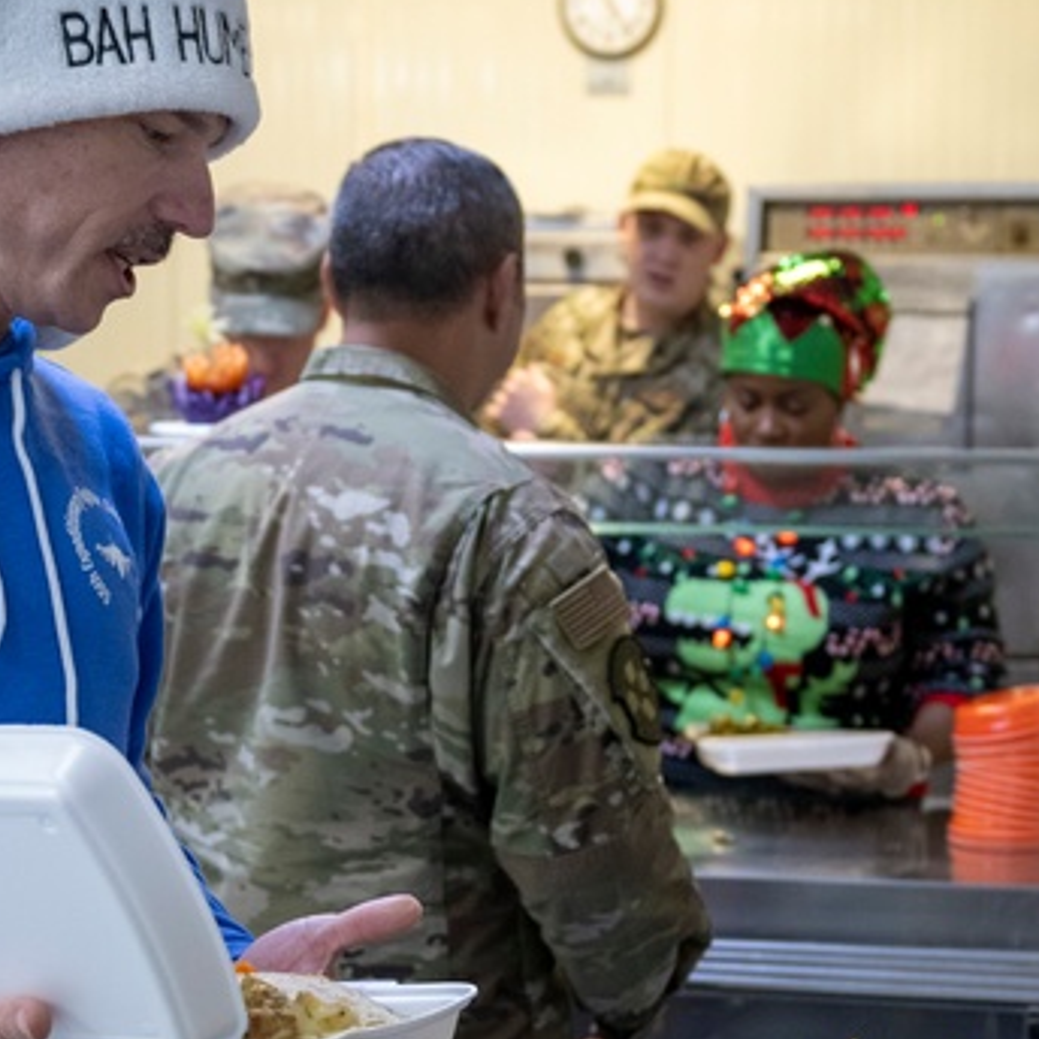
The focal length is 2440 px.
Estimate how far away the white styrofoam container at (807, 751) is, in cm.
392.0
